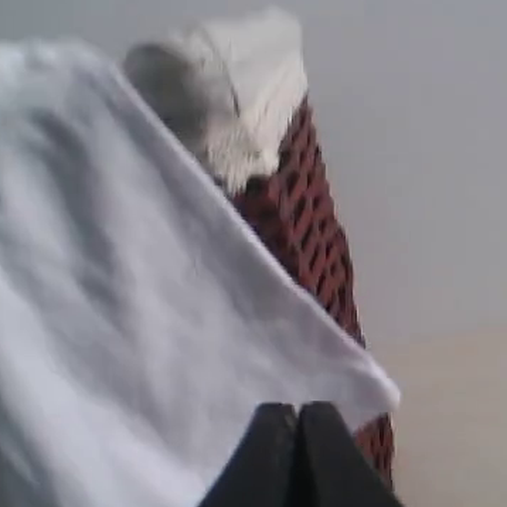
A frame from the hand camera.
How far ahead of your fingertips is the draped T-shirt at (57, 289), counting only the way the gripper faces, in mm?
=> 104
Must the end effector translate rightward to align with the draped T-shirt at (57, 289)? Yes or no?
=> No
